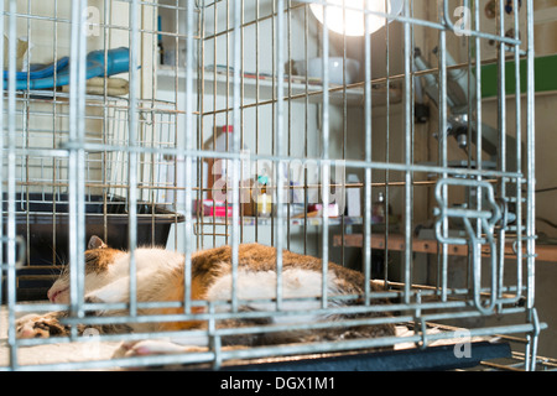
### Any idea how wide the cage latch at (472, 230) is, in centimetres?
The cage latch at (472, 230) has a width of 7.2 cm.

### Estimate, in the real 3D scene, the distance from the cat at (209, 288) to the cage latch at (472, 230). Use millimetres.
The cat at (209, 288) and the cage latch at (472, 230) are 334 mm apart.

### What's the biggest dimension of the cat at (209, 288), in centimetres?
At its longest, the cat at (209, 288) measures roughly 48.5 cm.

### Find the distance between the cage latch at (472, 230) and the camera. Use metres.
The estimated depth of the cage latch at (472, 230) from the camera is 0.950 m.

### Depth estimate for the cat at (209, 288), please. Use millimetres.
The depth of the cat at (209, 288) is 1075 mm.

